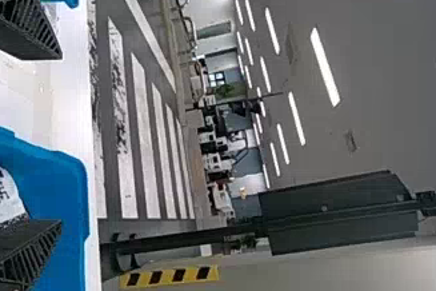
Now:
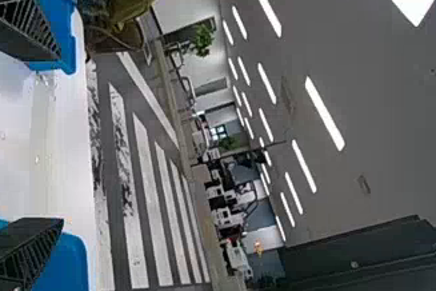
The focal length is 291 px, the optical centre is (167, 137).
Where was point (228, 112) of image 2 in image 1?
[229, 59]
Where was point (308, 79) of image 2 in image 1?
[315, 31]
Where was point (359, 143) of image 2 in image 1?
[355, 101]
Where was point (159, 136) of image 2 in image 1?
[156, 79]
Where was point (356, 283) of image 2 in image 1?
[323, 224]
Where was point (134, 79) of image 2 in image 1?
[134, 15]
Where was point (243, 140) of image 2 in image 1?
[241, 89]
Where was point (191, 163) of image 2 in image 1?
[186, 108]
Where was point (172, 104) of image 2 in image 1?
[172, 46]
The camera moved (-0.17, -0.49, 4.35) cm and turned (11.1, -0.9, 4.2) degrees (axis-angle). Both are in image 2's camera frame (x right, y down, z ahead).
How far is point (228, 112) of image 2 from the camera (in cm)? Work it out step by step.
Same point in image 1: (229, 59)
Lens distortion: small
Corrected for the turn = (229, 59) rotated by (-11.1, 0.9, -4.2) degrees = (228, 113)
Disparity in y = 113 - 112 = 1 px, too small to triangulate
Depth ≈ 816.0 cm
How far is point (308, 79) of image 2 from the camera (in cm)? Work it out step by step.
Same point in image 1: (315, 31)
Lens distortion: small
Corrected for the turn = (315, 31) rotated by (-11.1, 0.9, -4.2) degrees = (307, 81)
Disparity in y = 81 - 79 = 2 px, too small to triangulate
Depth ≈ 457.3 cm
